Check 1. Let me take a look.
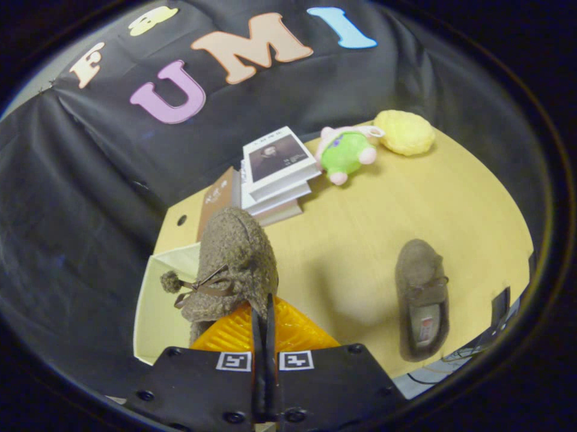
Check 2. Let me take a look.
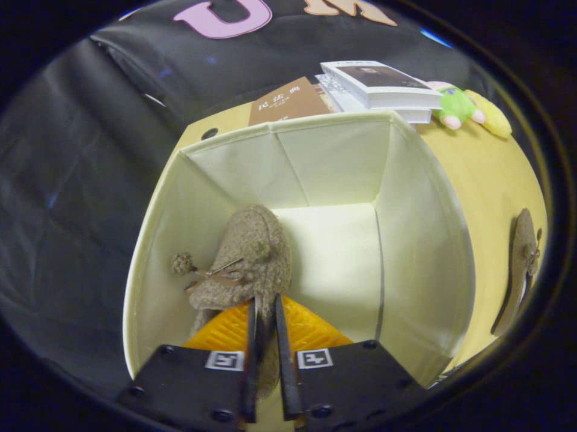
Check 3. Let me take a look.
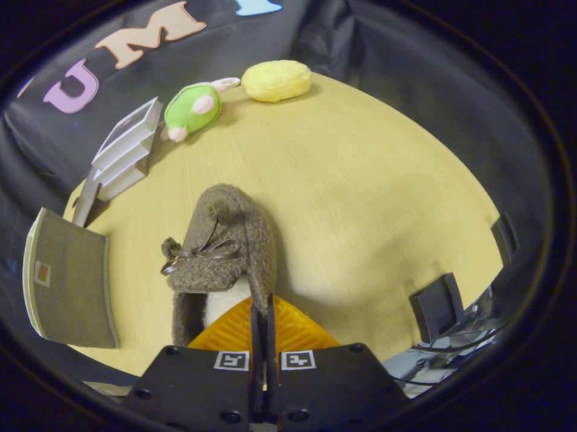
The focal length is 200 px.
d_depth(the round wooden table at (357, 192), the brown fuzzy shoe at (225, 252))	9.0 centimeters
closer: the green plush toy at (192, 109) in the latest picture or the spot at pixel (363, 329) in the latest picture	The spot at pixel (363, 329) in the latest picture
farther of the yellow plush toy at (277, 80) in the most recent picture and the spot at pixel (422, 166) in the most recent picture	The yellow plush toy at (277, 80) in the most recent picture
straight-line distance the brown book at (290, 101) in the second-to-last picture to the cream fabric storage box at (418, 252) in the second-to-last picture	37.7 centimeters
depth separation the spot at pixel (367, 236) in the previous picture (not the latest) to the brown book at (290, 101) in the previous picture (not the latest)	12.7 centimeters
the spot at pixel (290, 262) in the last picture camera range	20.6 centimeters
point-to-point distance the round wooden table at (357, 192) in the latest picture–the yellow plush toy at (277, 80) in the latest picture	32.0 centimeters
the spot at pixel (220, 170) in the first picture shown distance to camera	86.6 centimeters
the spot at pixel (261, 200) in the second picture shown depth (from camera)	24.0 centimeters
